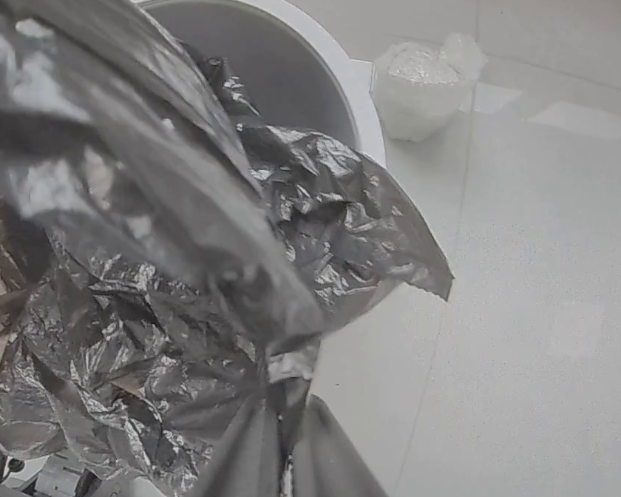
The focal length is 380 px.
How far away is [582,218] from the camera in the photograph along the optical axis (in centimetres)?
41.9

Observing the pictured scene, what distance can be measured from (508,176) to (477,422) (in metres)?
0.297

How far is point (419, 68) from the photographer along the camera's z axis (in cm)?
33.1

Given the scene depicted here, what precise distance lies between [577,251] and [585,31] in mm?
288

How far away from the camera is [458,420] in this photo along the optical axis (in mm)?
442

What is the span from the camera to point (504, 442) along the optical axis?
1.449ft

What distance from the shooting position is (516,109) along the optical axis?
0.413 meters

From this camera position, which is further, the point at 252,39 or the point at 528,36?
the point at 528,36

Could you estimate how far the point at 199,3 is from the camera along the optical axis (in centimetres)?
18.3

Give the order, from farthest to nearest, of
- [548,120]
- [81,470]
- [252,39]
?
[548,120], [81,470], [252,39]

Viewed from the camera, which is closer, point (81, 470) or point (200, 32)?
point (200, 32)

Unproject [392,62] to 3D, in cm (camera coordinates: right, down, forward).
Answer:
(8.3, -17.7, 34.1)

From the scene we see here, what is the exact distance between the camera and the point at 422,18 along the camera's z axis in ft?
1.344

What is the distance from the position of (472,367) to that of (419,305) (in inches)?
4.06

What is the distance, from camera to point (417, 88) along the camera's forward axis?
32.1 centimetres

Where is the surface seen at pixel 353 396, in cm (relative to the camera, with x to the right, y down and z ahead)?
(5.2, 17.4, 44.3)

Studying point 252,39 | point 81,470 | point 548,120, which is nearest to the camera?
point 252,39

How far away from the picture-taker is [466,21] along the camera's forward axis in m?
0.408

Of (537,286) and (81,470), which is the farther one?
(537,286)

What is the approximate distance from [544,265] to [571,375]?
0.151m

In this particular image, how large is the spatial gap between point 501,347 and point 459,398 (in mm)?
77

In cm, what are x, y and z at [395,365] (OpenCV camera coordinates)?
(9.9, 13.6, 43.9)

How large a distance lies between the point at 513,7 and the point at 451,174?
0.241 meters
